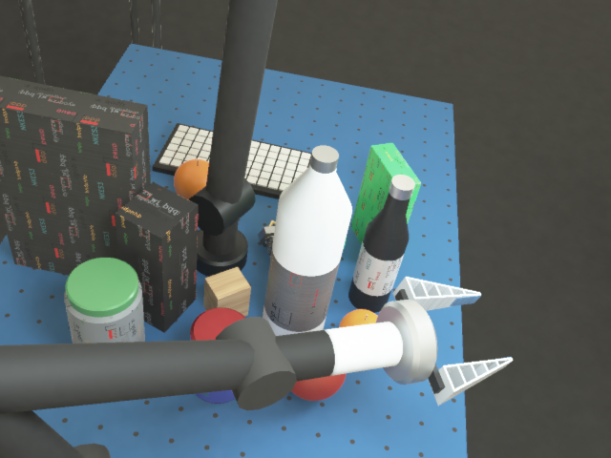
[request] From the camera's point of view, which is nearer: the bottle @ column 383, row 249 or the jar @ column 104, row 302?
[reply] The jar.
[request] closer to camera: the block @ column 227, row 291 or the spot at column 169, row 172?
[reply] The block @ column 227, row 291.
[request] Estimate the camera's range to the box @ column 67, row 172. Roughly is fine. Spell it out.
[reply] Eighty-three centimetres.
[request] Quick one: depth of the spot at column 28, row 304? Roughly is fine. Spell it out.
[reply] Ninety-two centimetres.
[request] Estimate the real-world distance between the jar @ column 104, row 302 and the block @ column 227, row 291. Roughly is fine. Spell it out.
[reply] Nineteen centimetres.
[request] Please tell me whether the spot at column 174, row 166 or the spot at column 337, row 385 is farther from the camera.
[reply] The spot at column 174, row 166.
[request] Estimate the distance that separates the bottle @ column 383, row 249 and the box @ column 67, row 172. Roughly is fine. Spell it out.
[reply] Forty-one centimetres.
